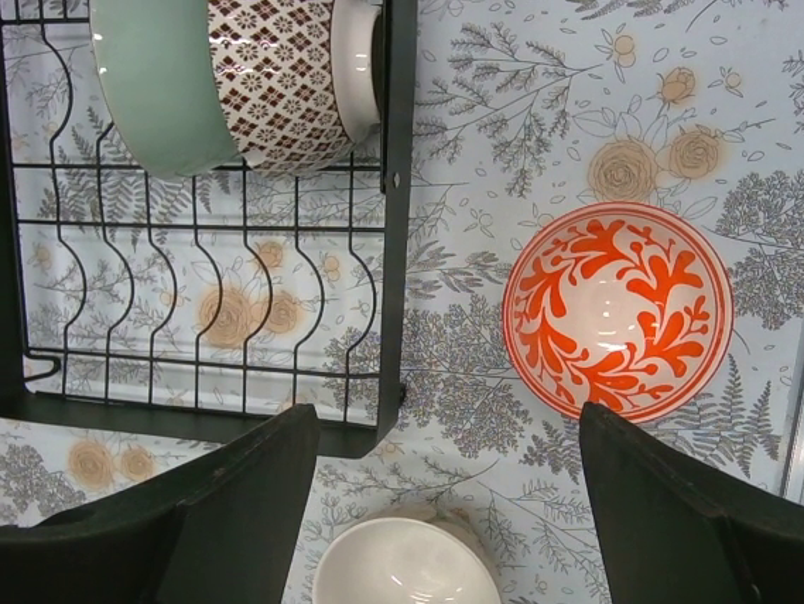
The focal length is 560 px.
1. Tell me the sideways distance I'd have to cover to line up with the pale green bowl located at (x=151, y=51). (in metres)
0.13 m to the left
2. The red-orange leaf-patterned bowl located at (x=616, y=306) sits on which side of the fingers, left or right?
right
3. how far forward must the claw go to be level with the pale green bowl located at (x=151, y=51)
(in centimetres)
17 cm
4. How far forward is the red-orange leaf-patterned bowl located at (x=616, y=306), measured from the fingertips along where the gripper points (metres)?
0.14 m
